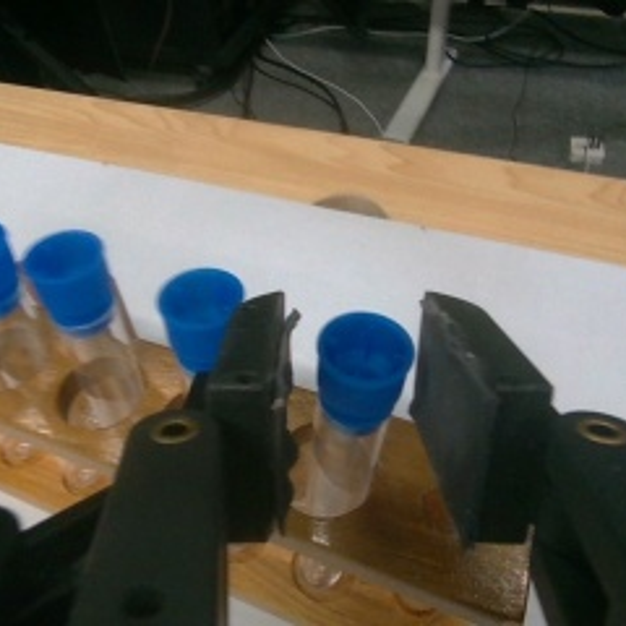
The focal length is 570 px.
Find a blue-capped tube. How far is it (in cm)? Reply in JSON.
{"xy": [69, 275], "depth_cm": 11.2}
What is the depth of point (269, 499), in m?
0.077
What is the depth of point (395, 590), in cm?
11.3
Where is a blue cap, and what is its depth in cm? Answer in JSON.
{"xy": [363, 345], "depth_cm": 8.5}
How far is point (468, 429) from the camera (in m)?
0.078
